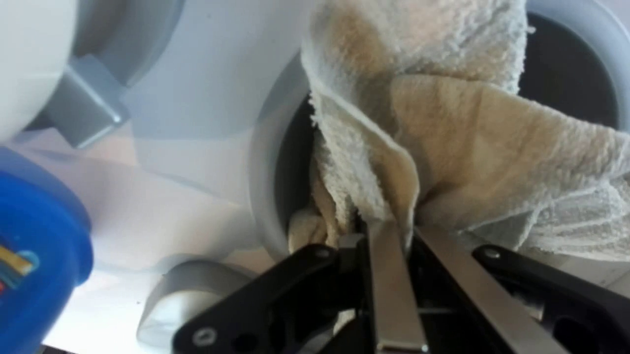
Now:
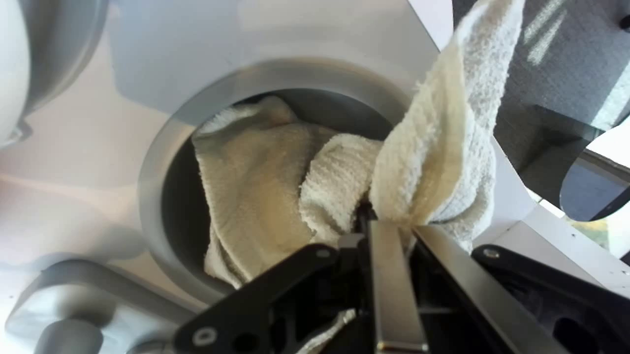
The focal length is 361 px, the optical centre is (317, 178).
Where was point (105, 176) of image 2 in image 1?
[215, 162]
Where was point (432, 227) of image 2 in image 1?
moved
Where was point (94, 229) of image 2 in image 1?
[211, 225]
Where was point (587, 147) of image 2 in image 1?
out of view
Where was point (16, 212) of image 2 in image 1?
[129, 212]
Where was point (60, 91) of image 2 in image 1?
[154, 59]
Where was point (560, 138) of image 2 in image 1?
out of view
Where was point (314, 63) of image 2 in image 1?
out of view
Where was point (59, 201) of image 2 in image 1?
[170, 196]
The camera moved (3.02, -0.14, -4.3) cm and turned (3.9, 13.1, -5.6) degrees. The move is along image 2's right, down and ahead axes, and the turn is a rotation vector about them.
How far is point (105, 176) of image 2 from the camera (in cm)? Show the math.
In image 1: (215, 162)
Lens distortion: small
With the camera's turn undone = (215, 162) rotated by (-3.9, -13.1, 5.6) degrees = (119, 171)
Disparity in x = 119 − 105 = 14 px
Pixels from centre = 119 − 317 = -198 px
Depth = (focal length × move right − pixels from centre × move ahead) / disparity = (361 × 3.02 − (-198) × (-4.3)) / 14 = (1090.22 − 851.4) / 14 = 238.82 / 14 = 17.1 cm
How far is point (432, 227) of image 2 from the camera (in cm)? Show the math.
In image 1: it moved, so can't triangulate
Estimated depth ≈ 12.9 cm
